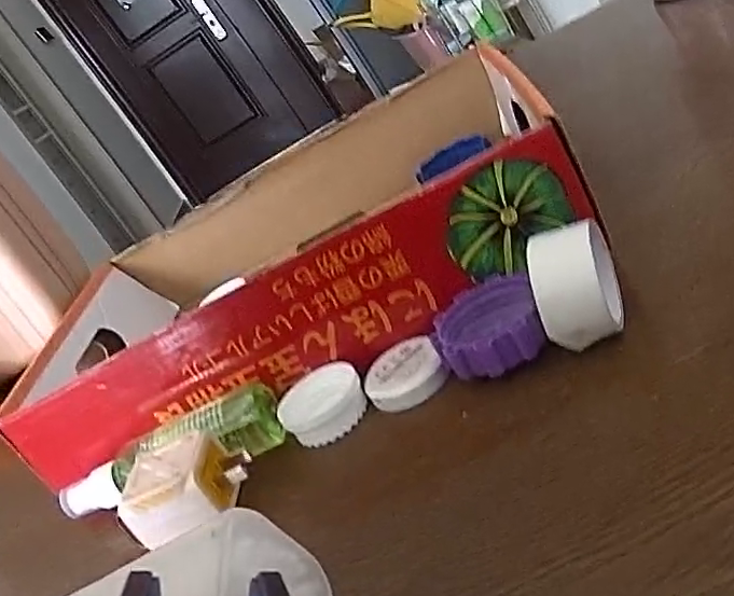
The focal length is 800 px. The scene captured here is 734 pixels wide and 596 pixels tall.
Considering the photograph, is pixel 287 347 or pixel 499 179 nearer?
pixel 499 179

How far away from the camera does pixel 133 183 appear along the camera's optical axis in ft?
13.903

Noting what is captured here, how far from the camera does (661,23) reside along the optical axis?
0.613 metres

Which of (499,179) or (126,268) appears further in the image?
(126,268)

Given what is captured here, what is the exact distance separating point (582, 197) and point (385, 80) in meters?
2.983

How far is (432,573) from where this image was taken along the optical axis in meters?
0.248

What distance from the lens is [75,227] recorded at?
352.3 cm

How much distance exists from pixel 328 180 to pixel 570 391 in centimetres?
31.7

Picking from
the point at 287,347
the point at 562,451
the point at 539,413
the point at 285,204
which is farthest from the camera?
the point at 285,204

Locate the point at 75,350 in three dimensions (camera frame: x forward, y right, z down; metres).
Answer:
(0.493, -0.187, 0.032)

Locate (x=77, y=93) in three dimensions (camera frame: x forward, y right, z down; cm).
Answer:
(432.9, -161.9, -122.3)

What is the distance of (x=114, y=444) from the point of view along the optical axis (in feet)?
1.302

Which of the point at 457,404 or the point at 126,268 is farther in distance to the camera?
the point at 126,268

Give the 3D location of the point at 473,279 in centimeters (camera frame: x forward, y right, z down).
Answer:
(35.7, 4.8, -0.9)

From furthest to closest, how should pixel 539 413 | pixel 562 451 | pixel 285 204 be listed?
pixel 285 204, pixel 539 413, pixel 562 451

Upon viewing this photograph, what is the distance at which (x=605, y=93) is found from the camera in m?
0.536

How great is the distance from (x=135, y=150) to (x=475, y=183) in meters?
4.728

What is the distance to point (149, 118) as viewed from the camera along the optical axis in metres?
4.834

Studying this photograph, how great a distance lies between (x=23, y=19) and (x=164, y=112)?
1.066 m

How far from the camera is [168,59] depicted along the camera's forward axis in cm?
471.7

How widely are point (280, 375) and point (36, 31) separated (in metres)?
4.623

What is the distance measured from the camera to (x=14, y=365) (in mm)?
740

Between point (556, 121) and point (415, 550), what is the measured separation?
184mm
